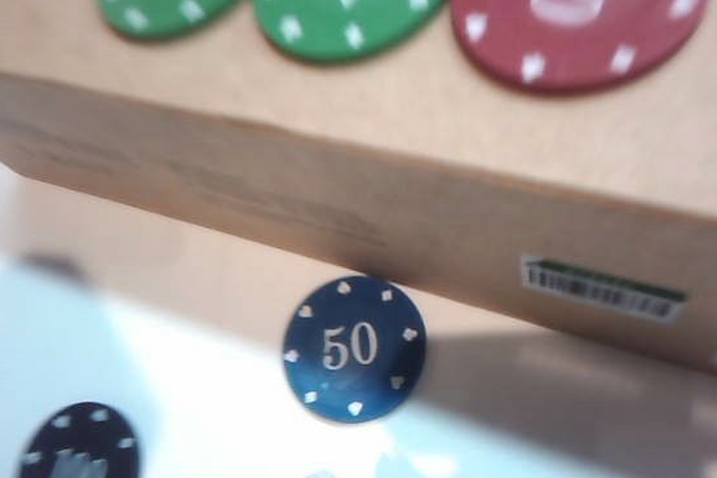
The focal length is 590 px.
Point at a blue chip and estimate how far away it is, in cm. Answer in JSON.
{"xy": [357, 339], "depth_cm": 15.4}
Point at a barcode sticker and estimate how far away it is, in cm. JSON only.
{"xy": [623, 295], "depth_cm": 11.1}
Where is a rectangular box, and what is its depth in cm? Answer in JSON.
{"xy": [397, 166], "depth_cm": 9.7}
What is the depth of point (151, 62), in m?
0.115
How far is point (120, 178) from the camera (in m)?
0.167
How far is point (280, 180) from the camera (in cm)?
12.2
